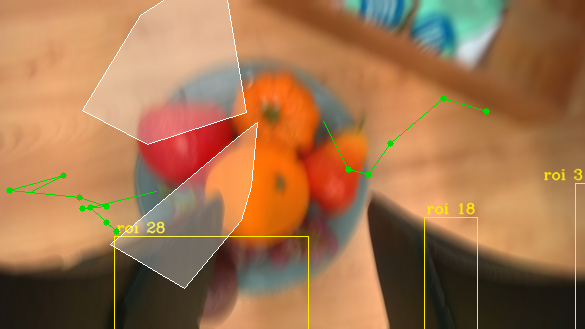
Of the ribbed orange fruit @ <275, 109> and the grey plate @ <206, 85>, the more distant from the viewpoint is the grey plate.
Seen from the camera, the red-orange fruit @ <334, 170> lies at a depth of two hundred forty-four millimetres.
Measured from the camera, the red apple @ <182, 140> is two hundred twenty-three millimetres away.
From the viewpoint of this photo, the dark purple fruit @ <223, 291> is two hundred twenty-four millimetres away.
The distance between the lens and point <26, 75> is three hundred millimetres.
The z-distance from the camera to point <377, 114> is three hundred seventeen millimetres.
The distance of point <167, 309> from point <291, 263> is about two hundred two millimetres.
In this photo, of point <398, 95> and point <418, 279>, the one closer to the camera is point <418, 279>.
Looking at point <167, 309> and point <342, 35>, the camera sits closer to point <167, 309>.
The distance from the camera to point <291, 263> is two hundred seventy-nine millimetres.
